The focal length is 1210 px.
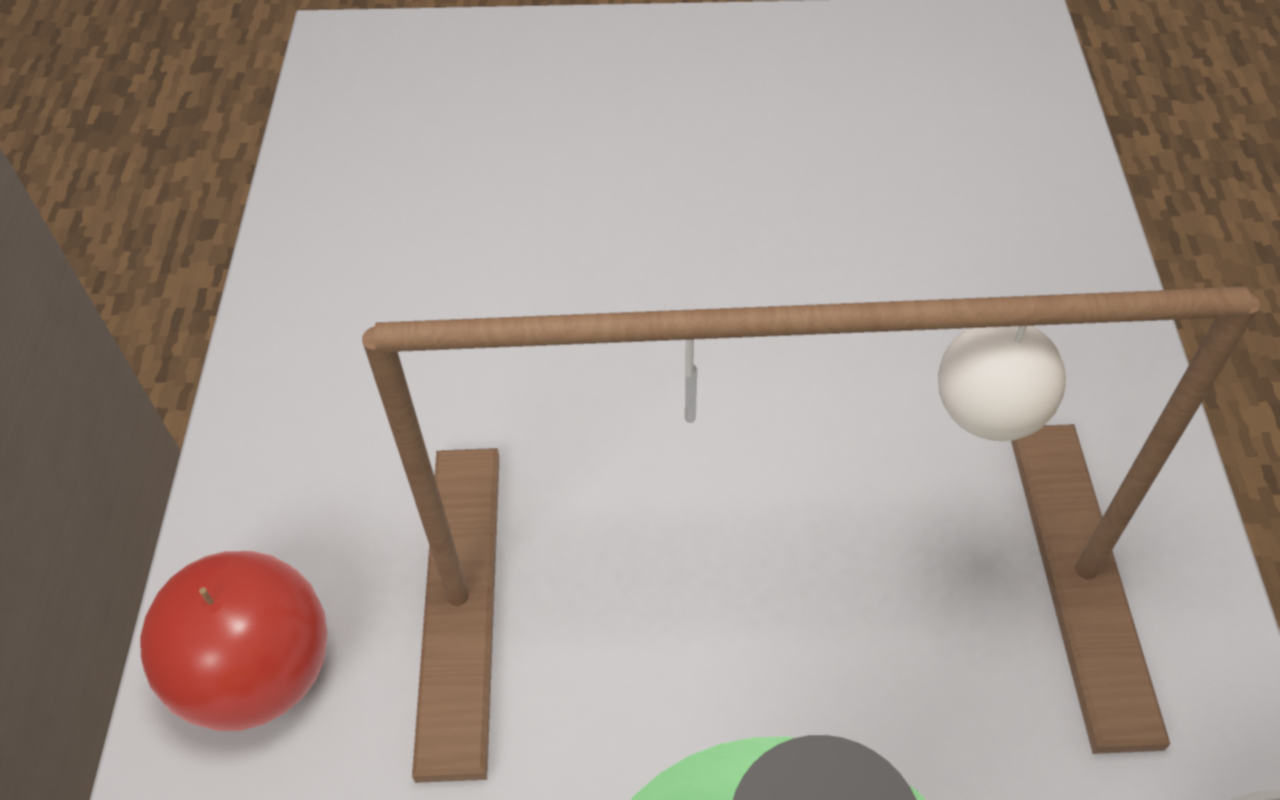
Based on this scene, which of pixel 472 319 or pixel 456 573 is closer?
pixel 472 319

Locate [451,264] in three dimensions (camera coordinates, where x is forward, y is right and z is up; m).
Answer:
(0.674, -0.105, 0.075)

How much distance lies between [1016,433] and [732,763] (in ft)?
0.681

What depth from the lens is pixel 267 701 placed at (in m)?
0.483

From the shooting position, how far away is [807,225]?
0.686 metres

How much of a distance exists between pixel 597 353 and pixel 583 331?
0.247 m

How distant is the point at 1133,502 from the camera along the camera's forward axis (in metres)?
0.486

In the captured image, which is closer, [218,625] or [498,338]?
[498,338]

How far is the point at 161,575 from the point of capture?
0.563 m

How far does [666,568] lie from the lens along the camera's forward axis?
560mm

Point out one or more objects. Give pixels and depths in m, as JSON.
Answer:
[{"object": "ball", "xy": [1001, 382], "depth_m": 0.402}]

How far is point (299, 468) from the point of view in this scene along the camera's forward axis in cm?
59.7

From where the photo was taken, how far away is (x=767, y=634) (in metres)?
0.540

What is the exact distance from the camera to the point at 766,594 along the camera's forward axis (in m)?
0.551

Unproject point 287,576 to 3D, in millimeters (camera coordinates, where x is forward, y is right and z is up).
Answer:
(499, -145, -73)

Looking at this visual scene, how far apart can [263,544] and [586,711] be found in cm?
17.6

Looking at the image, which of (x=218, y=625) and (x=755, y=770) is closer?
(x=755, y=770)

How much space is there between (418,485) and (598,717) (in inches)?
5.43
